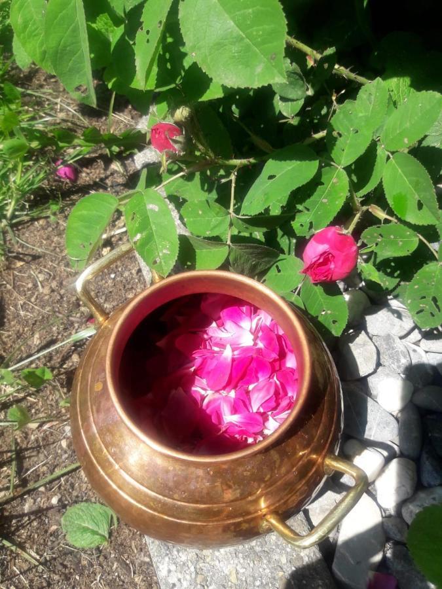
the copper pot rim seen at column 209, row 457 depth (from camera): 54.7 cm.
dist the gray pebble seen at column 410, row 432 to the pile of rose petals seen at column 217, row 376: 21.6 cm.
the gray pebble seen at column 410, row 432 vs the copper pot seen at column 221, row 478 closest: The copper pot.
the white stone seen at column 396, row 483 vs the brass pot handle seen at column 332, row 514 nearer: The brass pot handle.
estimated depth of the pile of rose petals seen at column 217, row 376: 67.4 cm.
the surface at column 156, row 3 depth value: 51.3 cm.
